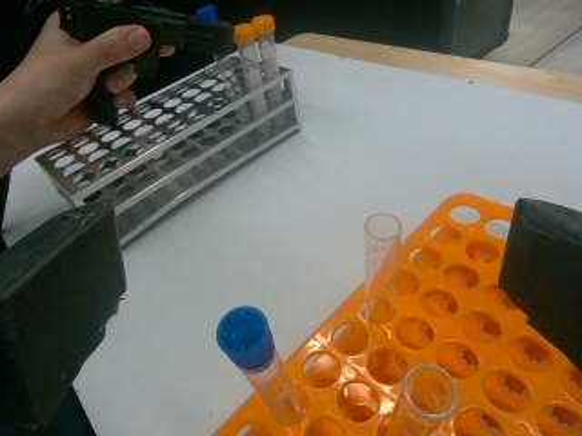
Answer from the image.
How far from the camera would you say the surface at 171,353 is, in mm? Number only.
270
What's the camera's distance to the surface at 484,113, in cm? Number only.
41.3
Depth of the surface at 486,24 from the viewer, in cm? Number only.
172.0
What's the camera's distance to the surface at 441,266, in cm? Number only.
22.2
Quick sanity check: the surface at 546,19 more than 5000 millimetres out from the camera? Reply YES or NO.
NO.
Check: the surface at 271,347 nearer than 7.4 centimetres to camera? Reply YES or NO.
NO.
